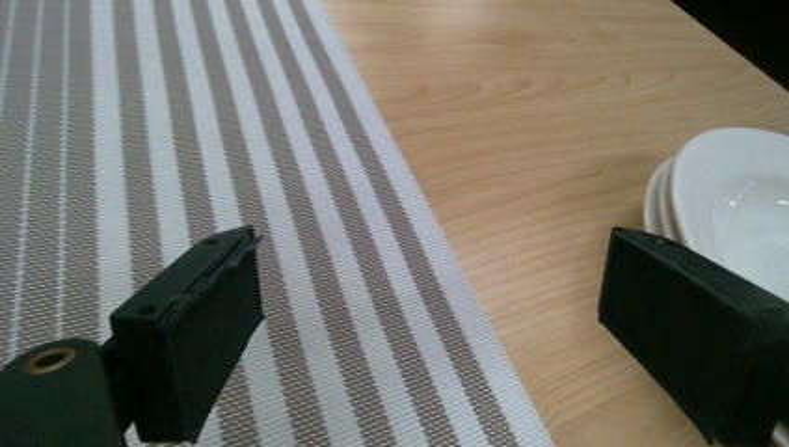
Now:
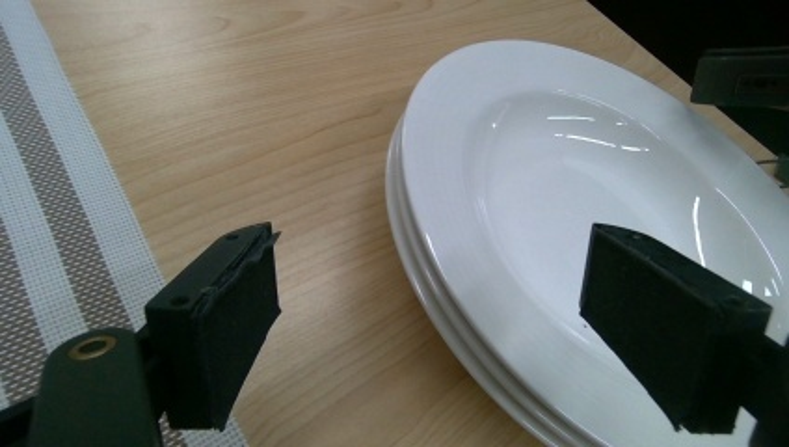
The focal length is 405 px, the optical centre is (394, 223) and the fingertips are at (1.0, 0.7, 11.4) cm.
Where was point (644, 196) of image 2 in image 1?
out of view
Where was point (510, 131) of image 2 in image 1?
[744, 210]
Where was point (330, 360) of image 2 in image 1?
[582, 374]
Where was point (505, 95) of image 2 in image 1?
[741, 175]
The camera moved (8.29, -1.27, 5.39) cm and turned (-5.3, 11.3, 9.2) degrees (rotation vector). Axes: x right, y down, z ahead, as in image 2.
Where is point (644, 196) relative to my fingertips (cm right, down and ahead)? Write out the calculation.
In image 1: out of view, so can't triangulate
Depth by eye ≈ 21.9 cm
Right of the camera = (x − centre x) × depth ÷ focal length = (644 − 394) × 21.9 ÷ 405 = 13.5 cm
Down from the camera = (y − centre y) × depth ÷ focal length = (196 − 223) × 21.9 ÷ 405 = -1.5 cm
From the fingertips = (right, down, depth) − fingertips = (13.5, -1.5, 21.9) − (1.0, 0.7, 11.4) = (12.5, -2.2, 10.5) cm
Would closing now pinch that exact spot? no
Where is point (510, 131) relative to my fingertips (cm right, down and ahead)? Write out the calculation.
In image 1: (744, 210)
Lens distortion: small
Corrected for the turn = (744, 210) rotated by (5.3, -11.3, -9.2) degrees = (619, 133)
Parallax in x = 619 − 510 = 109 px
Pixels from centre = 619 − 394 = 225 px
Depth = (focal length × move right − pixels from centre × move ahead) ÷ parallax = (405 × 8.29 − 225 × 5.39) ÷ 109 = (3357.45 − 1212.75) ÷ 109 = 2144.7 ÷ 109 = 19.7 cm
Right of the camera = (x − centre x) × depth ÷ focal length = (510 − 394) × 19.7 ÷ 405 = 5.6 cm
Down from the camera = (y − centre y) × depth ÷ focal length = (131 − 223) × 19.7 ÷ 405 = -4.5 cm
From the fingertips = (right, down, depth) − fingertips = (5.6, -4.5, 19.7) − (1.0, 0.7, 11.4) = (4.6, -5.2, 8.3) cm
Would closing now pinch that exact spot? no
